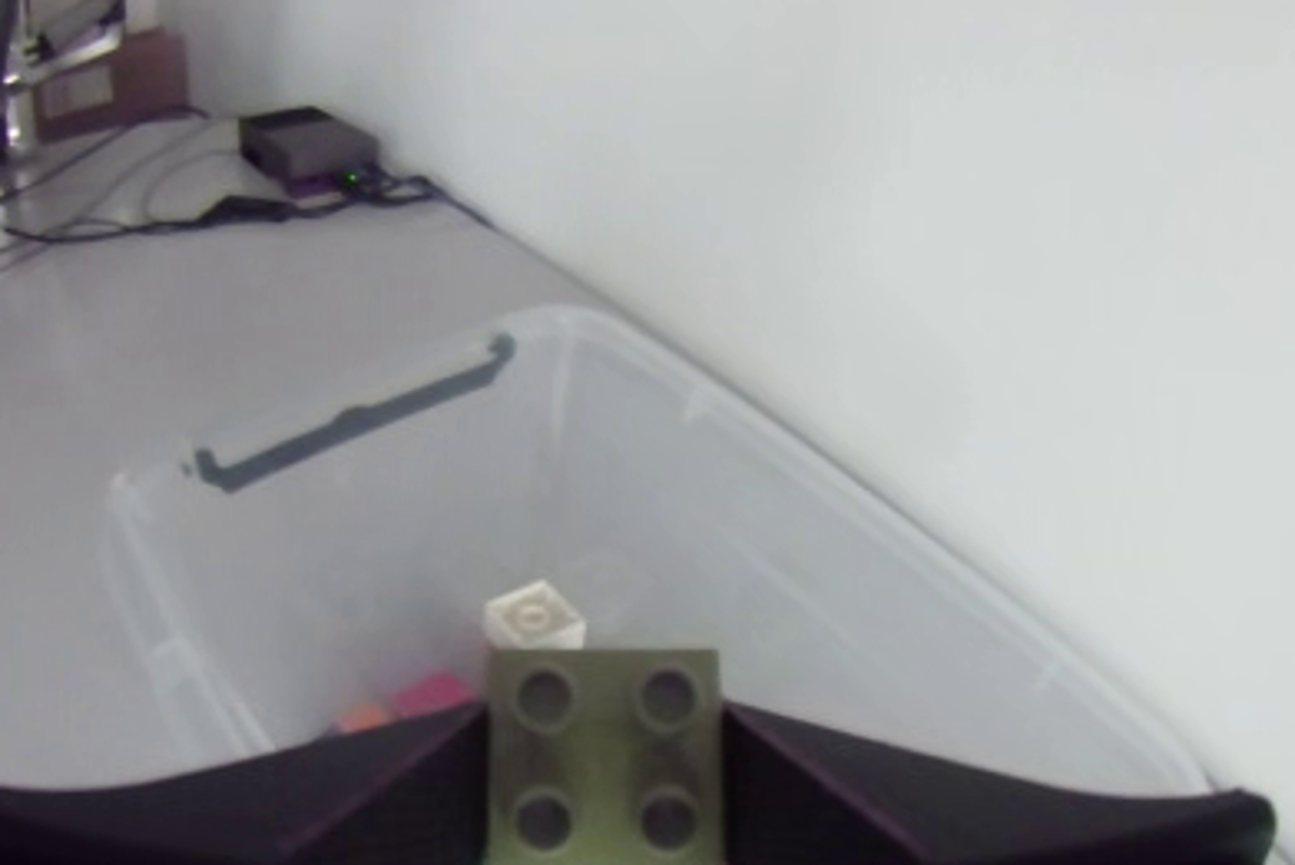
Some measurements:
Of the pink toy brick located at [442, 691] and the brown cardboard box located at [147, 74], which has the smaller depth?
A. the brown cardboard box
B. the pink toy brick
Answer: B
